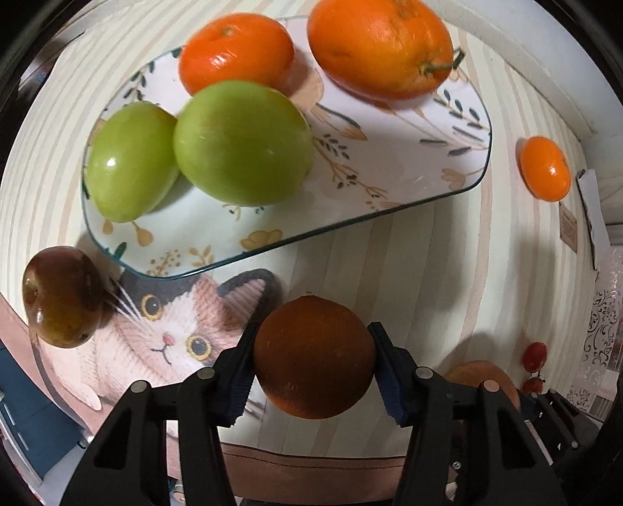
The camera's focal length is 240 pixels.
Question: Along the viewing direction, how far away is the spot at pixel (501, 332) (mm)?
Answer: 146

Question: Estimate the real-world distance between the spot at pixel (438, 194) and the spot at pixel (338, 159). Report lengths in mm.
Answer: 58

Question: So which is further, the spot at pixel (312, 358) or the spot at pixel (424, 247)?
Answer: spot at pixel (424, 247)

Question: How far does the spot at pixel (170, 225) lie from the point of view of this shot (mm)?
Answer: 112

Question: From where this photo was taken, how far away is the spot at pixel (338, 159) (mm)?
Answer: 123

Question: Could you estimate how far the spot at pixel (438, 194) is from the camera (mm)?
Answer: 109

